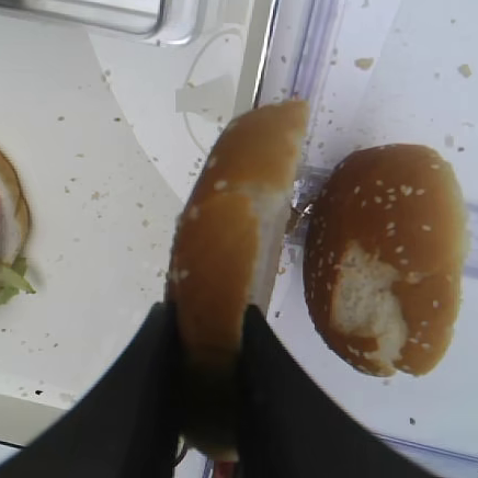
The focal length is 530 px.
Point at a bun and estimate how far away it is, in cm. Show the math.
Position in the image: (386, 234)
Opposite edges: (385, 146), (385, 375)
Size in the image = 375 - 146 = 229 px
Physical size ≈ 8.1 cm
Distance = focal length × physical size / size in the image = 530 × 8.1 / 229 = 18.7 cm
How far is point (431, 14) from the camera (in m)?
0.22
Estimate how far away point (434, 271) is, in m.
0.17
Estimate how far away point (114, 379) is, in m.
0.09
